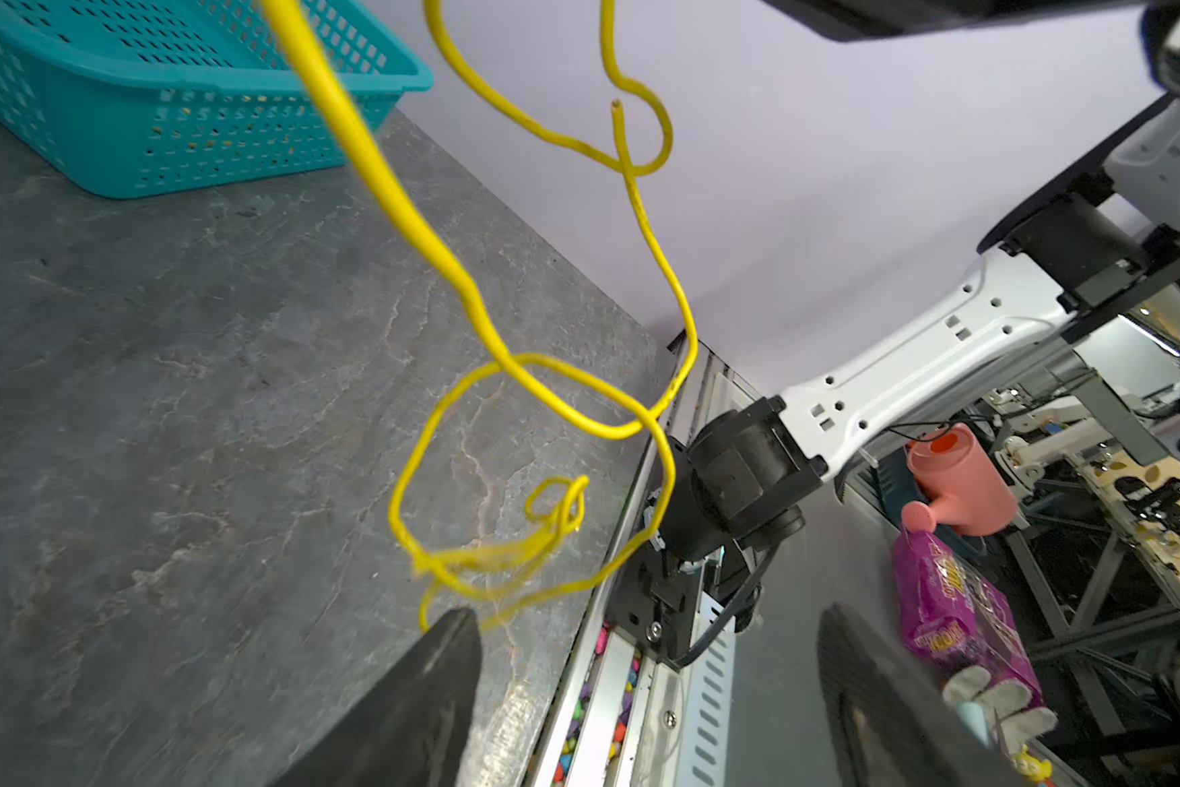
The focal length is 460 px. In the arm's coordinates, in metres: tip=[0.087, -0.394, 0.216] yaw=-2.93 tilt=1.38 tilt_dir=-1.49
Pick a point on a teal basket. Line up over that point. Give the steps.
Teal basket: pixel (141, 81)
Spot straight below the gripper: below the image
Error right in the image ~ -0.226 m
Error up in the image ~ 0.212 m
Image right, in the arm's axes = (cos(yaw), sin(yaw)) = (cos(-2.93), sin(-2.93)) = (-0.978, -0.210)
Image up, in the arm's axes = (-sin(yaw), cos(yaw)) = (0.210, -0.978)
Move = error right * image right + error up * image up = -0.226 * (-0.978, -0.210) + 0.212 * (0.210, -0.978) = (0.266, -0.160) m
New position = tip + move = (0.087, -0.394) + (0.266, -0.160) = (0.353, -0.554) m
Distance to move = sqrt(0.266**2 + (-0.160)**2) = 0.310 m
Lined up already (within 0.02 m)? 0.310 >= 0.02, so no
